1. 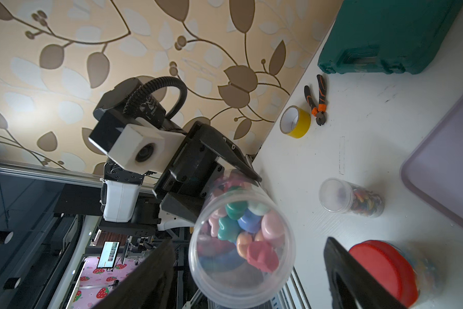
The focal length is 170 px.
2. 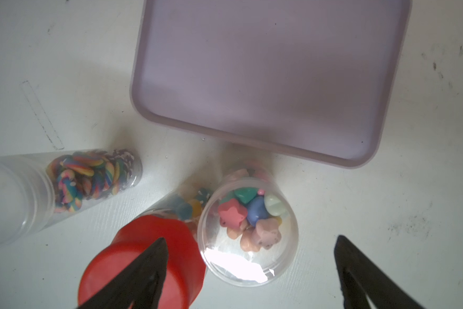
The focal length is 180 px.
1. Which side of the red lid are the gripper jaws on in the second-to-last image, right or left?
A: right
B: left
B: left
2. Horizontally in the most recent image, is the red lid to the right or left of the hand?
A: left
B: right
A: left
